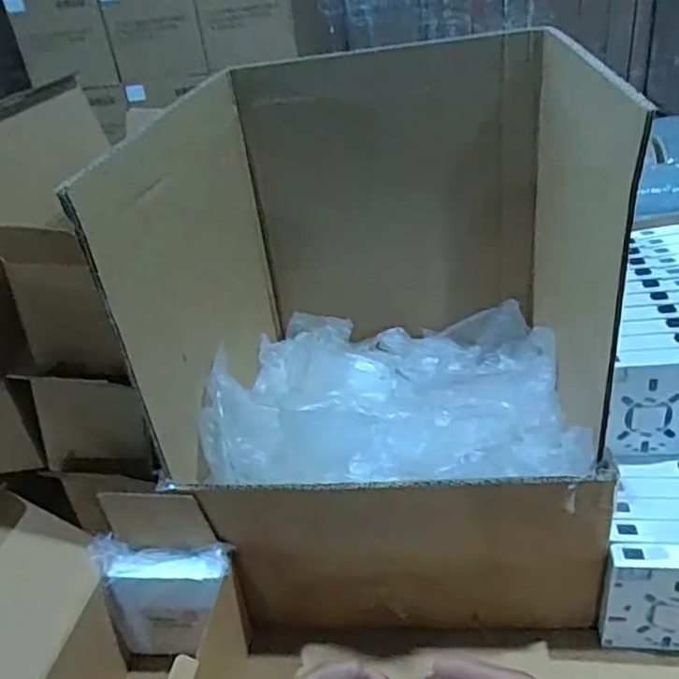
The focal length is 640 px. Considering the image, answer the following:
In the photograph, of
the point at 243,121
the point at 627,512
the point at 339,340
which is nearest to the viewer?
the point at 627,512

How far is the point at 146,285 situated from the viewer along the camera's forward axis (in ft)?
1.37

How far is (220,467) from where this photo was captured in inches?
19.44

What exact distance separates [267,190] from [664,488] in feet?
1.41

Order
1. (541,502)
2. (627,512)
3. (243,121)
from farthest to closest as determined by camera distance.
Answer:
(243,121)
(627,512)
(541,502)

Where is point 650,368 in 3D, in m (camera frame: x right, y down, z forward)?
(0.228, 0.021, 0.470)

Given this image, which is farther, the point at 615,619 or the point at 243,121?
the point at 243,121

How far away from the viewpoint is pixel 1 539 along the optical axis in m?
0.43

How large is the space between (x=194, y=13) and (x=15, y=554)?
2.42 meters

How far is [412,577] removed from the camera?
467 mm

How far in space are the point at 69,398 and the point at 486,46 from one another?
0.45m

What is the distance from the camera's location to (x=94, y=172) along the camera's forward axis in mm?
361

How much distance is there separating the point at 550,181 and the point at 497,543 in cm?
34.3

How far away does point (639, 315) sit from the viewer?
1.694 feet

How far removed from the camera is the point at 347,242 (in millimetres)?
661

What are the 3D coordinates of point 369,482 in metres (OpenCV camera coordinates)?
(0.020, 0.094, 0.425)

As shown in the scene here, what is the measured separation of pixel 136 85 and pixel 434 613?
8.231 feet

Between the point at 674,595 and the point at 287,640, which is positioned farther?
the point at 287,640

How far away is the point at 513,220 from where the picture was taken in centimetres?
63.0

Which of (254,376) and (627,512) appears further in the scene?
(254,376)

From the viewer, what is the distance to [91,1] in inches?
95.97

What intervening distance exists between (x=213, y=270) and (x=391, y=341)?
0.685ft

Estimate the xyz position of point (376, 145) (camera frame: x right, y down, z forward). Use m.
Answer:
(0.035, -0.183, 0.605)
